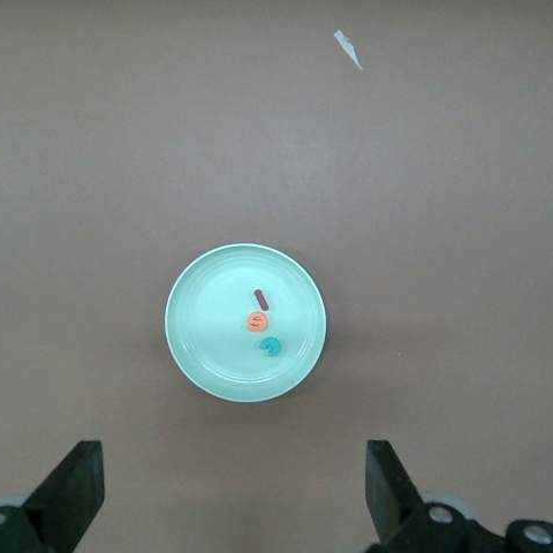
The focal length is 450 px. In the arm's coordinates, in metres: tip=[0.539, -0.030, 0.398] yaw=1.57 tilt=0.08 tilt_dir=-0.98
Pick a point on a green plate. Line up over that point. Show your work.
Green plate: pixel (218, 351)
Where the gripper would land: (277, 288)
Offset right in the picture ≈ -0.077 m
Offset up in the picture ≈ -0.080 m
Picture right, in the arm's axes = (cos(yaw), sin(yaw)) = (cos(1.57), sin(1.57)) = (0.001, 1.000)
Picture up, in the arm's axes = (-sin(yaw), cos(yaw)) = (-1.000, 0.001)
Move = offset right × picture right + offset up × picture up = -0.077 × (0.001, 1.000) + (-0.080) × (-1.000, 0.001) = (0.080, -0.077) m
New position = tip + move = (0.539, -0.030) + (0.080, -0.077) = (0.619, -0.107) m
Length of the move = √(0.080² + (-0.077)²) = 0.111 m
Lined up before the move (within 0.02 m)? 0.111 ≥ 0.02, so no
